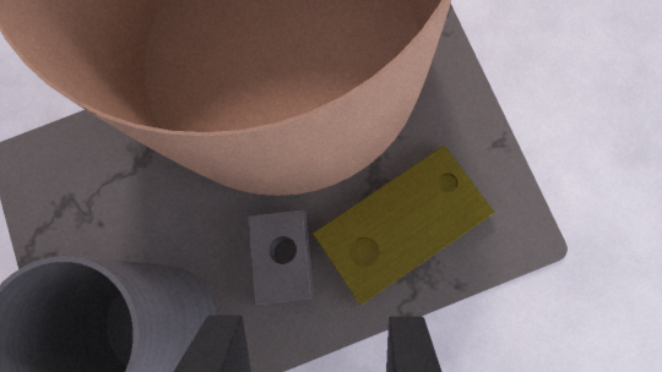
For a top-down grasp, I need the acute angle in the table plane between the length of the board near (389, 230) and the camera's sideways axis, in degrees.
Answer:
33
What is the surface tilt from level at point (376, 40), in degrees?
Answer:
0
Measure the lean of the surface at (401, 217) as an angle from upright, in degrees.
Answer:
90
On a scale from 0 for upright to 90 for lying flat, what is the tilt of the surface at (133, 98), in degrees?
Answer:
3
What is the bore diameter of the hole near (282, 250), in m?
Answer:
0.020
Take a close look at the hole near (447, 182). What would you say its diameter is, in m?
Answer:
0.014
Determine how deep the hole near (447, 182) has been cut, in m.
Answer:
0.004
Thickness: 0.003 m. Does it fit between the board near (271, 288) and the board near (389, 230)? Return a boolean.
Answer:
true
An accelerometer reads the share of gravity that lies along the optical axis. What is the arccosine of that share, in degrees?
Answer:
14
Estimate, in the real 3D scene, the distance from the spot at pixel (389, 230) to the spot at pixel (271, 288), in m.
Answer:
0.091
